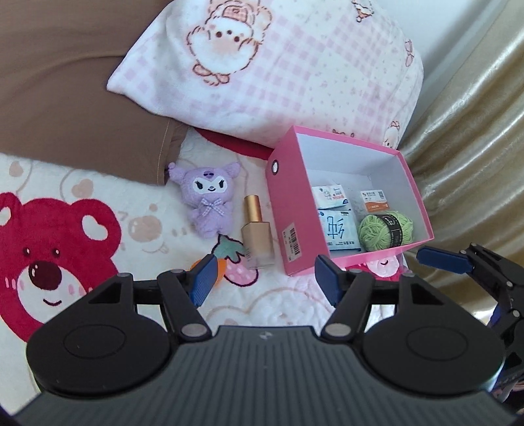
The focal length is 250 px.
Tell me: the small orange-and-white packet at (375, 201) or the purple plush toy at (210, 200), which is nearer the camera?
The purple plush toy
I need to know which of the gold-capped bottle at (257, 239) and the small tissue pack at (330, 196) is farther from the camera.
The small tissue pack
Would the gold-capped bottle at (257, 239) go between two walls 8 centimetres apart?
Yes
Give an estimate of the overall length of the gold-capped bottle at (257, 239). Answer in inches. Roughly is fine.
4 inches
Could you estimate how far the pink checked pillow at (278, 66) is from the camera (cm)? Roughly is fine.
33 centimetres
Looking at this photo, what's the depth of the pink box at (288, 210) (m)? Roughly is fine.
0.35 metres
